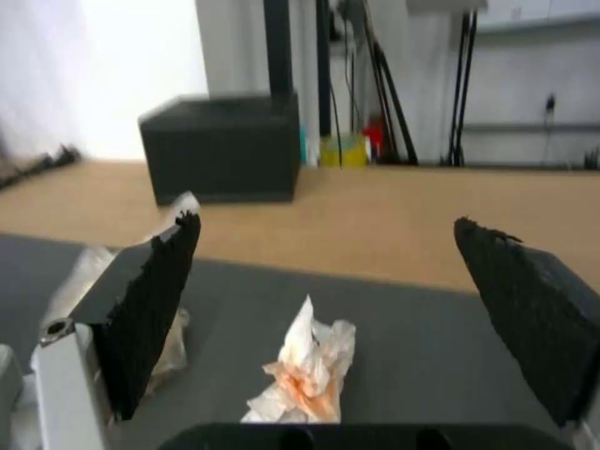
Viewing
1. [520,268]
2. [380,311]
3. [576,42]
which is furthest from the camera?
[576,42]

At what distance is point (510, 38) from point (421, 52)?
0.633 m

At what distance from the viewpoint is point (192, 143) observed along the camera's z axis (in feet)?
1.287

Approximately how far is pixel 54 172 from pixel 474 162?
9.156 ft

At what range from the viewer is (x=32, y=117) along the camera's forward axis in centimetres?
65.6

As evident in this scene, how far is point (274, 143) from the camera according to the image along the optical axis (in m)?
0.375

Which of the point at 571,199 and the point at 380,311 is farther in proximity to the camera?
the point at 571,199

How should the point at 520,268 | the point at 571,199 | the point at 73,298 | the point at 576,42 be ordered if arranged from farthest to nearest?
the point at 576,42, the point at 571,199, the point at 73,298, the point at 520,268

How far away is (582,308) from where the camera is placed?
0.238 feet

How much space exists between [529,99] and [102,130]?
9.325 ft

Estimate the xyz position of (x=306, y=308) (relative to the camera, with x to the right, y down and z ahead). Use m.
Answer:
(0.004, 0.041, 0.199)

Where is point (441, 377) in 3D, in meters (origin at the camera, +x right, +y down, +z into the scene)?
(0.098, 0.079, 0.209)

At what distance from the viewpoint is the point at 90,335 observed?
0.070 m

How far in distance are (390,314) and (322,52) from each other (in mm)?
991

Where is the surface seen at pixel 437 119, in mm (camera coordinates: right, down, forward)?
(1106, -642, 2447)

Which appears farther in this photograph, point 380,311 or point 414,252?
point 414,252

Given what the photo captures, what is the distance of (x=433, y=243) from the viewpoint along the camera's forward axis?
326mm

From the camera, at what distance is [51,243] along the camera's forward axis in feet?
1.260

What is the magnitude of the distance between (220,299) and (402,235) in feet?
0.656

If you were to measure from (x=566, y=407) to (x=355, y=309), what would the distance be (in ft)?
0.607

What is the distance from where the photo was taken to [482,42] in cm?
226.8

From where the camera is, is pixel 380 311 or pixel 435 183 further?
pixel 435 183

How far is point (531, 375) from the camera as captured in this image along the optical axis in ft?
0.281
